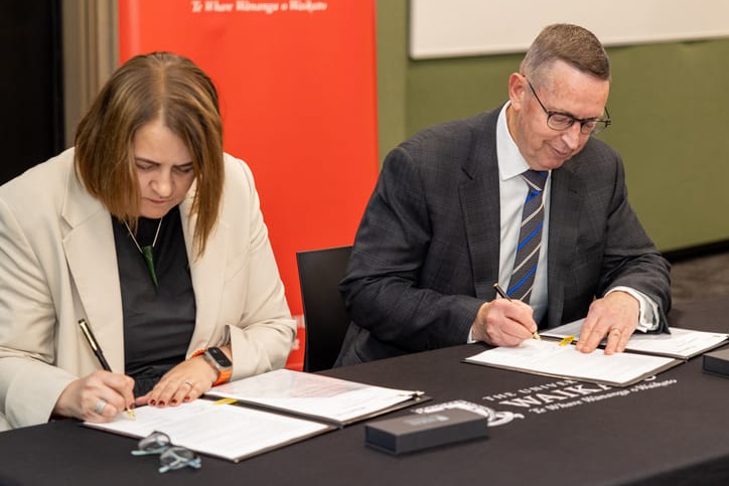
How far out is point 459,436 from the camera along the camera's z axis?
1879 mm

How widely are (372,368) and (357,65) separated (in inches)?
90.8

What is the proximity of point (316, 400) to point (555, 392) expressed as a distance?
0.43m

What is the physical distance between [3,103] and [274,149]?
96 cm

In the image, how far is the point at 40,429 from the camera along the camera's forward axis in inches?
77.4

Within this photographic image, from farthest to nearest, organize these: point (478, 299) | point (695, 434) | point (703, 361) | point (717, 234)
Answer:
point (717, 234), point (478, 299), point (703, 361), point (695, 434)

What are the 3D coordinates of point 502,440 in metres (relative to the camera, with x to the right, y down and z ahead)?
(0.21, 0.31, 1.89)

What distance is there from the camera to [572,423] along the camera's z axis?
1989mm

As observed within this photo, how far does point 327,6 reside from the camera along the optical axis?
14.3 feet

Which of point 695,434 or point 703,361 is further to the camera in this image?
point 703,361

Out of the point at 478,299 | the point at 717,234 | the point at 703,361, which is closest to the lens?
the point at 703,361

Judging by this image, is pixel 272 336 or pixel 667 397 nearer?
pixel 667 397

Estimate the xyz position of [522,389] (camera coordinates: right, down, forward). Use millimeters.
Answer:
(282, 263, 2191)

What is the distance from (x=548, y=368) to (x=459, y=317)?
0.36 meters

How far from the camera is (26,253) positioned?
231 centimetres

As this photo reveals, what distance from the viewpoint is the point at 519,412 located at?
2.05 metres

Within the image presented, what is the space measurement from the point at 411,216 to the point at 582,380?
78 centimetres

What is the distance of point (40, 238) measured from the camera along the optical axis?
2319 mm

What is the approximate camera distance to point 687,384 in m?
2.23

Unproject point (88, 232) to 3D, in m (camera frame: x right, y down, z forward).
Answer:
(-0.53, -0.02, 2.37)

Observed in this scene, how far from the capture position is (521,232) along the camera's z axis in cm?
290

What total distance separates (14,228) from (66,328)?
0.69ft
